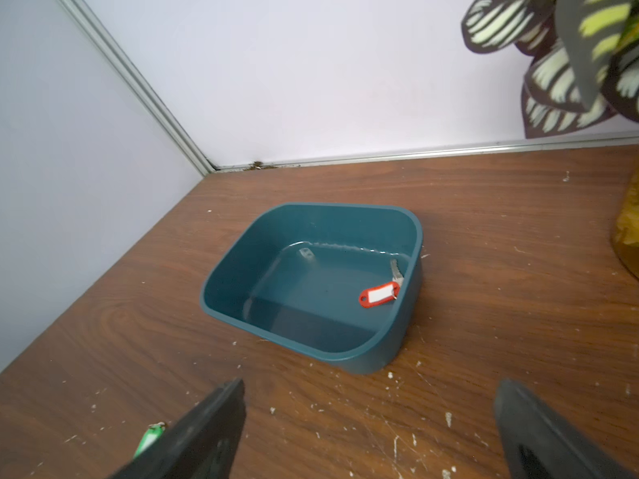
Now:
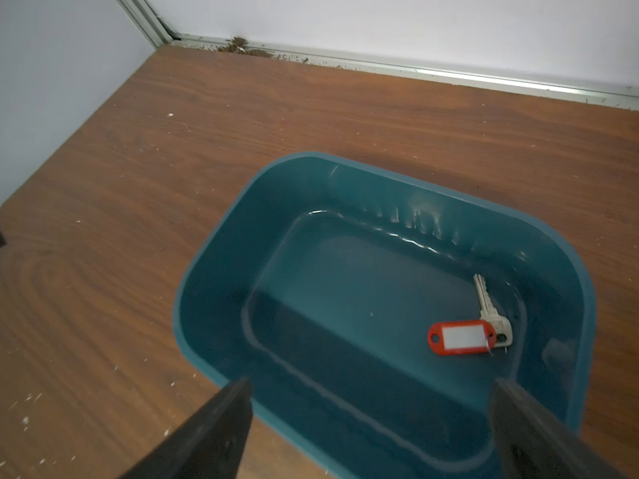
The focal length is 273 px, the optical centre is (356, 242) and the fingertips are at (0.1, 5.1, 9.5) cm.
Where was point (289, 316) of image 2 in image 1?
[274, 307]
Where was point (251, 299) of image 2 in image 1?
[249, 301]
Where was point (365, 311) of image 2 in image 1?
[323, 294]
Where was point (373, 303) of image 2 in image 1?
[329, 288]
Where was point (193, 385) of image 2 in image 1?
[209, 360]
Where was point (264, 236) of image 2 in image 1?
[259, 260]
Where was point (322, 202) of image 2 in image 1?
[298, 236]
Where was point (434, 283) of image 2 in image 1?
[367, 269]
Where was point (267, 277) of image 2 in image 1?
[261, 288]
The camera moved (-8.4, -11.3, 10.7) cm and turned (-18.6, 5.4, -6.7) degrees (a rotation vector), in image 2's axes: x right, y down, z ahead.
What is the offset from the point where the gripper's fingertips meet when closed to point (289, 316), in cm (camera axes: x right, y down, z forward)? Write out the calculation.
In image 1: (274, 307)
Lens distortion: small
With the camera's turn undone = (274, 307) rotated by (18.6, -5.4, 6.7) degrees = (245, 206)
Shift in y = 206 - 316 = -110 px
Pixels from centre = 206 - 242 = -36 px
Depth = (focal length * move down - pixels from centre * move ahead) / shift = (273 * (-11.3) - (-36) * 10.7) / (-110) = (-3084.9 - (-385.2)) / (-110) = -2699.7 / (-110) = 24.5 cm
Right of the camera: about -6.1 cm
Down from the camera: about 6.2 cm
From the fingertips = (right, down, depth) - fingertips = (-6.1, 6.2, 24.5) - (0.1, 5.1, 9.5) = (-6.2, 1.1, 15.0) cm
Would the fingertips close on that exact spot? no
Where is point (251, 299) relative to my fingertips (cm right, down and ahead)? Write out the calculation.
In image 1: (249, 301)
Lens distortion: small
With the camera's turn undone = (249, 301) rotated by (18.6, -5.4, 6.7) degrees = (218, 197)
Shift in y = 197 - 299 = -102 px
Pixels from centre = 197 - 242 = -45 px
Depth = (focal length * move down - pixels from centre * move ahead) / shift = (273 * (-11.3) - (-45) * 10.7) / (-102) = (-3084.9 - (-481.5)) / (-102) = -2603.4 / (-102) = 25.5 cm
Right of the camera: about -9.9 cm
Down from the camera: about 5.0 cm
From the fingertips = (right, down, depth) - fingertips = (-9.9, 5.0, 25.5) - (0.1, 5.1, 9.5) = (-10.0, -0.1, 16.0) cm
Would the fingertips close on that exact spot? no
